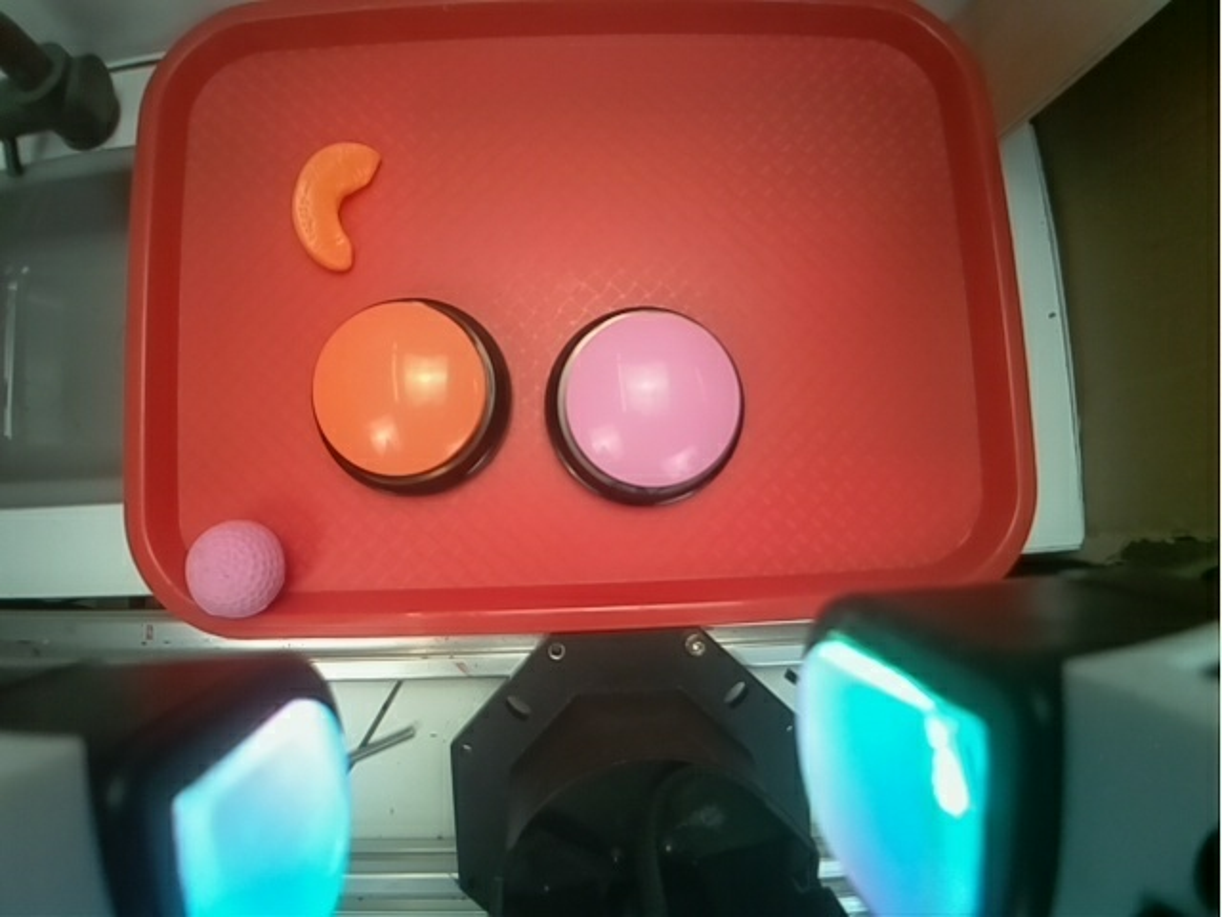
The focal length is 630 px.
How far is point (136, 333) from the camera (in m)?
0.274
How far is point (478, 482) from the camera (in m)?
0.286
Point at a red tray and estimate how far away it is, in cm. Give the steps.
Position in the image: (573, 113)
Opposite edges: (128, 319), (1020, 319)
Span in the image = 1020 − 128 = 892 px
Real span ≈ 41.3 cm
Depth = focal length × real span ÷ span in the image = 630 × 41.3 ÷ 892 = 29.2 cm
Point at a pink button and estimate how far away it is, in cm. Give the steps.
Position in the image: (648, 404)
Opposite edges: (577, 475), (714, 337)
Span in the image = √((714 − 577)² + (475 − 337)²) = 194 px
Real span ≈ 8.0 cm
Depth = focal length × real span ÷ span in the image = 630 × 8.0 ÷ 194 = 26.0 cm
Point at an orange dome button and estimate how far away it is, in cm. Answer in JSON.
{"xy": [403, 392], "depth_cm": 25.0}
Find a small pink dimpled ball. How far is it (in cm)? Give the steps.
Position in the image: (233, 566)
Opposite edges: (186, 569), (285, 569)
Span in the image = 285 − 186 = 99 px
Real span ≈ 3.9 cm
Depth = focal length × real span ÷ span in the image = 630 × 3.9 ÷ 99 = 24.8 cm
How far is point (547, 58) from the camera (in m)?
0.300
